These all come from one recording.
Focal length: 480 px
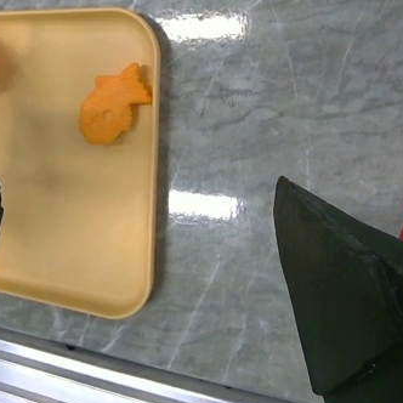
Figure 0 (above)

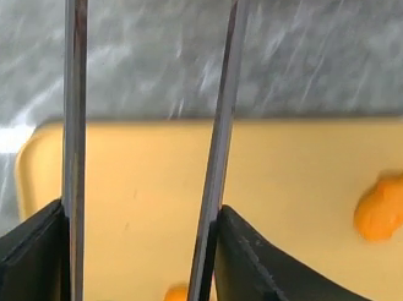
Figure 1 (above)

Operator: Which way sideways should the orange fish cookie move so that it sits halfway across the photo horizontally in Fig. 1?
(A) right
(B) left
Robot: B
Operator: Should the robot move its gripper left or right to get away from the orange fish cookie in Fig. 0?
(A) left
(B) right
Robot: B
